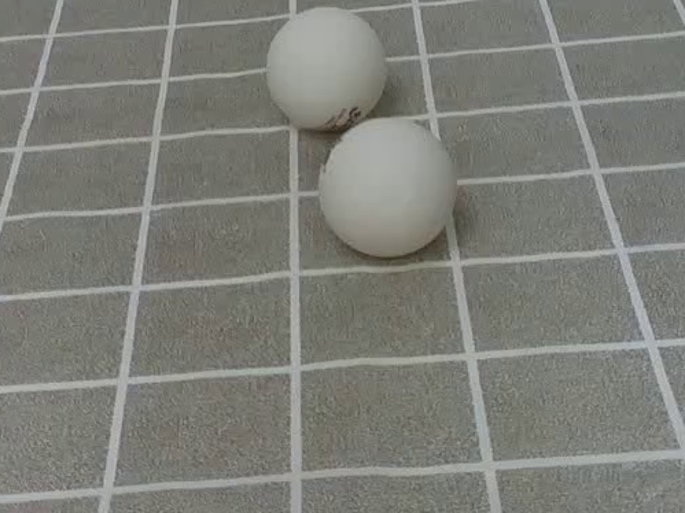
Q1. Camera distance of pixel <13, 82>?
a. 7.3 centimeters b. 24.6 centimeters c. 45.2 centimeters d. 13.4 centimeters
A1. c.

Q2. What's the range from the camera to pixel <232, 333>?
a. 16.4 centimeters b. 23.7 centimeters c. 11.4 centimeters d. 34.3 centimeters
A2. d.

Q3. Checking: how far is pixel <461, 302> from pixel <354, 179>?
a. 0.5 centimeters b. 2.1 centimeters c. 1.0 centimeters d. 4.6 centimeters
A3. d.

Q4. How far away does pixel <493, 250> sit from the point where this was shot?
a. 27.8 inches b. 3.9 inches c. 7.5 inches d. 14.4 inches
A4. d.

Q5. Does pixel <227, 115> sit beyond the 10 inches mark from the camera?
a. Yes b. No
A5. a.

